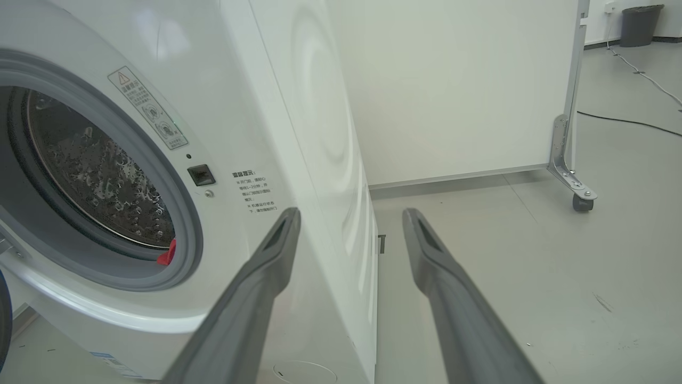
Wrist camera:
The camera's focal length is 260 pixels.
What's the length of the vector from the spot at pixel (444,226) to the spot at pixel (337,294) (centimeters)? Just the number.
58.5
Distance, the spot at pixel (131,366) to the spot at pixel (557,167) (centimeters)? Just the number.
125.2
Which sits in front relative to the camera, the spot at pixel (337,294) or the spot at pixel (131,366)?
spot at pixel (337,294)
